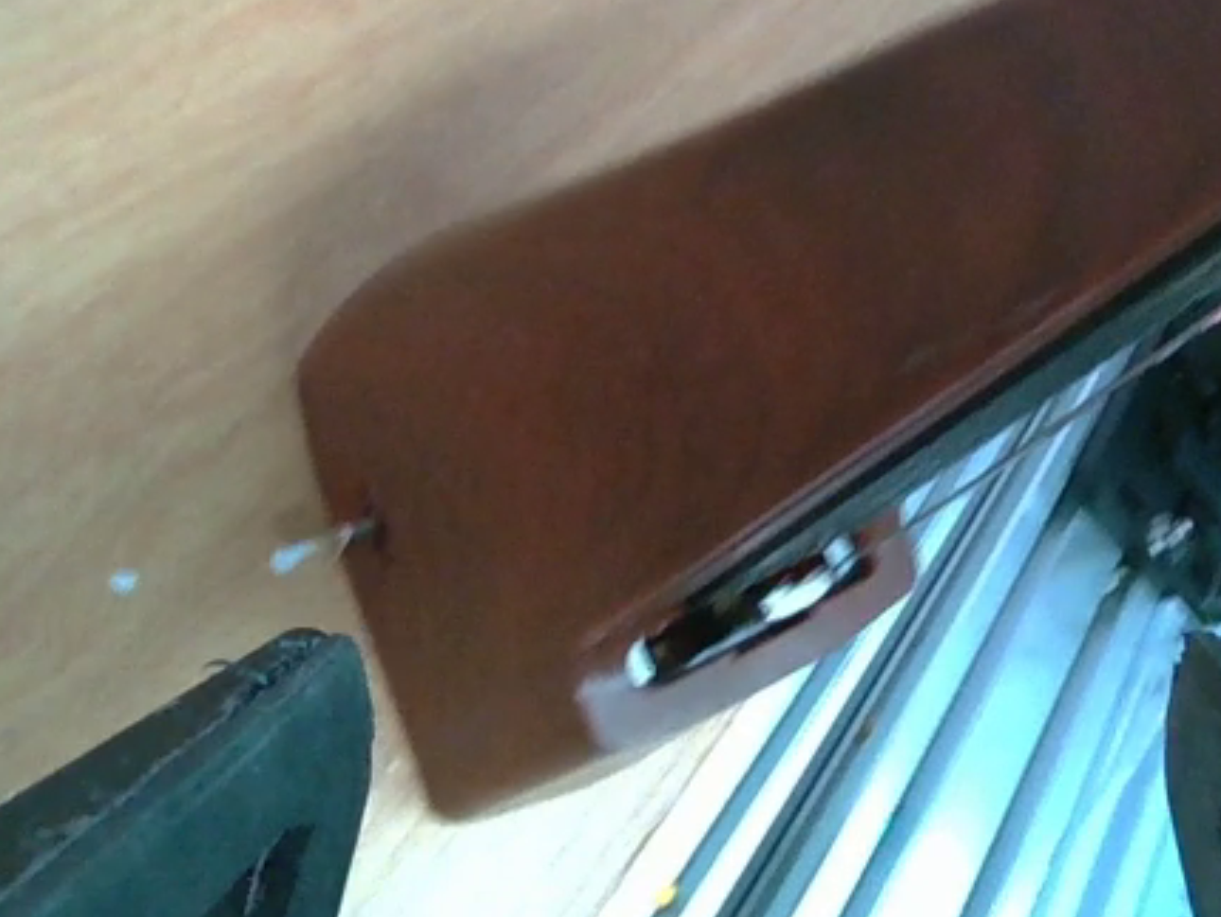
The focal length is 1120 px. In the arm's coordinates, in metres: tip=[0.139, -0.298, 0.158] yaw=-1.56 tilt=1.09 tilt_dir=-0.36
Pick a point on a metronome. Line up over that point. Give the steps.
Metronome: at (856, 344)
Where the gripper would land: (305, 819)
Gap right in the picture ≈ 0.015 m
Gap up in the picture ≈ 0.042 m
Picture right, in the arm's axes = (cos(yaw), sin(yaw)) = (cos(-1.56), sin(-1.56)) = (0.011, -1.000)
Picture up, in the arm's axes = (-sin(yaw), cos(yaw)) = (1.000, 0.011)
Move = gap right × picture right + gap up × picture up = 0.015 × (0.011, -1.000) + 0.042 × (1.000, 0.011) = (0.042, -0.015) m
Goal = tip + move = (0.139, -0.298) + (0.042, -0.015) = (0.181, -0.313) m
Length of the move = √(0.042² + (-0.015)²) = 0.045 m
Lined up before the move (within 0.02 m)? 0.045 ≥ 0.02, so no
